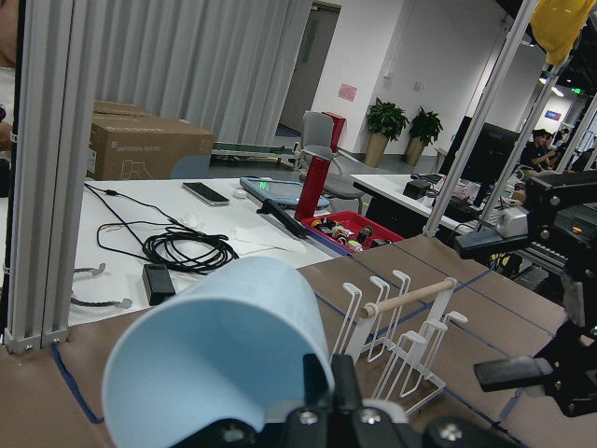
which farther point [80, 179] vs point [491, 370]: Point [80, 179]
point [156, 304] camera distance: 81.7 cm
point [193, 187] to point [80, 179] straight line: 95.5 cm
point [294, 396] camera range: 18.2 cm
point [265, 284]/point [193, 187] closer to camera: Point [265, 284]
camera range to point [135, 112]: 333.5 cm
